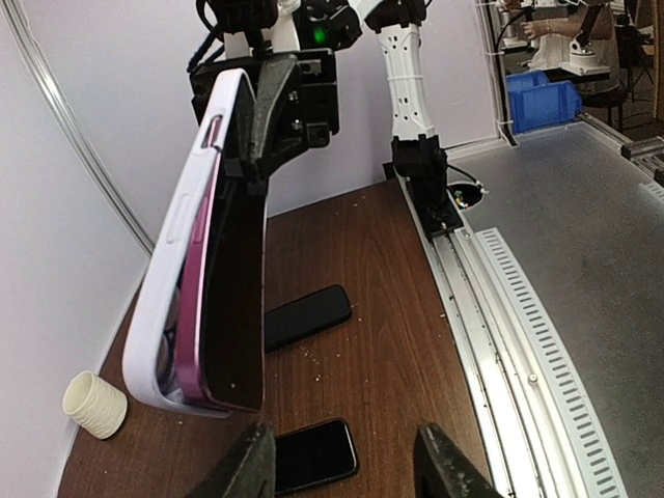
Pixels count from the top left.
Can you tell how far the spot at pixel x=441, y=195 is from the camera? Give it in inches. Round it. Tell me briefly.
The camera is separated from the spot at pixel x=441, y=195 by 24 inches.
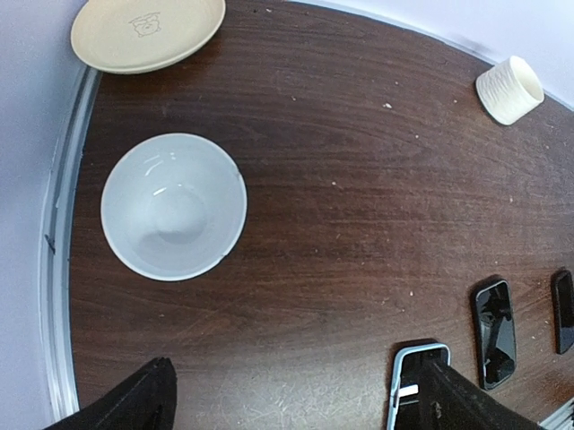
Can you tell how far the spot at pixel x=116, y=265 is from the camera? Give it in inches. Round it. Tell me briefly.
The camera is separated from the spot at pixel x=116, y=265 by 10 inches.
